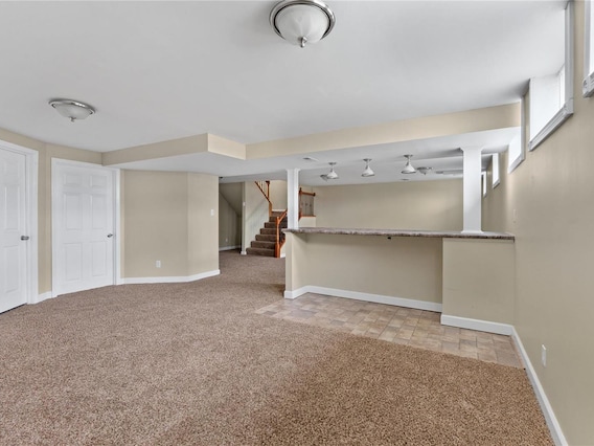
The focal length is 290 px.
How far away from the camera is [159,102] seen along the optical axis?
2624 millimetres

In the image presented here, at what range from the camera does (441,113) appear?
2783 millimetres

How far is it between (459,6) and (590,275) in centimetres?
139

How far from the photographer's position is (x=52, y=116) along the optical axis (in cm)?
310

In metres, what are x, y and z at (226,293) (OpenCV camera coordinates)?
(-1.07, 1.08, 4.50)

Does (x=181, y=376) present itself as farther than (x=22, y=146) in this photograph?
No

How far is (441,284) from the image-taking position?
142 inches

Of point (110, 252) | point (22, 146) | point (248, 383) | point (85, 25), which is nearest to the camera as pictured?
point (85, 25)

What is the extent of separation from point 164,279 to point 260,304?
2.32 m

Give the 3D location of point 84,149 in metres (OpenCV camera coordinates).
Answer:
(-3.25, -1.13, 4.60)

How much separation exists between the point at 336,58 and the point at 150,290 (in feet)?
14.5

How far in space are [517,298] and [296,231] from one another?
277 cm

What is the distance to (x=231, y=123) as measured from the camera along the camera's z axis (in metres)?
3.16

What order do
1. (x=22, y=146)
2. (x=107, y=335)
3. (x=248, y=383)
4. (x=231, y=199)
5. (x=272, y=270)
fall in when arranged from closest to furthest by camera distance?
1. (x=248, y=383)
2. (x=107, y=335)
3. (x=22, y=146)
4. (x=272, y=270)
5. (x=231, y=199)

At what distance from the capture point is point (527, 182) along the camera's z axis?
219 cm

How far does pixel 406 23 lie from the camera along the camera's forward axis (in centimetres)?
154

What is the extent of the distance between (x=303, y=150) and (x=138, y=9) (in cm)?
232

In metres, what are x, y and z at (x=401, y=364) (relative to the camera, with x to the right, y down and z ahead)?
(0.84, 1.13, 2.27)

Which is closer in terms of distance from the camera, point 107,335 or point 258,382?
point 258,382

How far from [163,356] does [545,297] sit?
287 cm

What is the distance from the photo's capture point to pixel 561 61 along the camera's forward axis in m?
1.83

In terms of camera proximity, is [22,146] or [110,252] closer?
[22,146]

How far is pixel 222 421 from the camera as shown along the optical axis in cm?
169
